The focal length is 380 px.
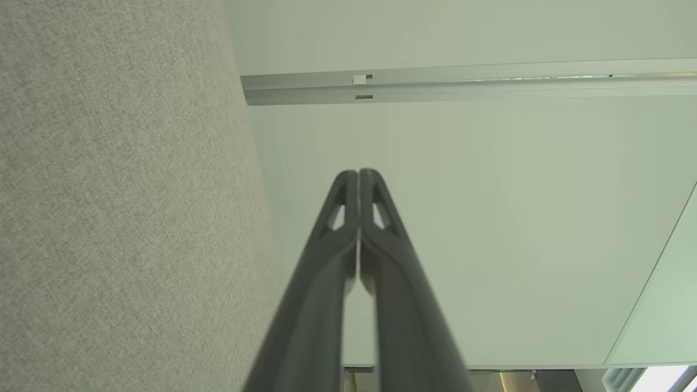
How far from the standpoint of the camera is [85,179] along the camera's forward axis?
18.0 centimetres

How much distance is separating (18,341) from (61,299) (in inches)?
0.90

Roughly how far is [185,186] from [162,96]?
2.59 inches

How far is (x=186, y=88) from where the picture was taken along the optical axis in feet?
0.879

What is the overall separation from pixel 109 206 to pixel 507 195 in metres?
0.809

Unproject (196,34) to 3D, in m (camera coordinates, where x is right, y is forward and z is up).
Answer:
(-0.120, 0.284, 0.129)

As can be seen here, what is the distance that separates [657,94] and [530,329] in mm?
725

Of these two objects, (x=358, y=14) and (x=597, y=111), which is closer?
(x=358, y=14)

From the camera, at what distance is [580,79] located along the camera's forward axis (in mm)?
665

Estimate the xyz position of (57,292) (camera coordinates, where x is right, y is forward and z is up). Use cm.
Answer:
(-13.0, 16.9, -4.4)

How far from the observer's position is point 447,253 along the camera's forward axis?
3.162 feet

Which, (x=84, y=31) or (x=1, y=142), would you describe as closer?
(x=1, y=142)

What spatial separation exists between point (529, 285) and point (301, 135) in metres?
0.714

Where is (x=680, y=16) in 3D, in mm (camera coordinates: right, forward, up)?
(563, 583, 301)

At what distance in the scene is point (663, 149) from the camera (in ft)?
2.433

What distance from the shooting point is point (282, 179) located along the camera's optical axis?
0.875m

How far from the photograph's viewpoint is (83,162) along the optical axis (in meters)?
0.178

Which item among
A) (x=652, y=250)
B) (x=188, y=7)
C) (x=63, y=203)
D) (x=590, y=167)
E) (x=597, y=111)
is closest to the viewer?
(x=63, y=203)

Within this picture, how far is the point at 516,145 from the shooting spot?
0.764 metres

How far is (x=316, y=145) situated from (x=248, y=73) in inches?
8.10

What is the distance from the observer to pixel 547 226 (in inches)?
34.91

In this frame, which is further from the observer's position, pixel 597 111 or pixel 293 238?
pixel 293 238

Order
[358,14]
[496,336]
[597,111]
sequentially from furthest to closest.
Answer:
[496,336] > [597,111] > [358,14]
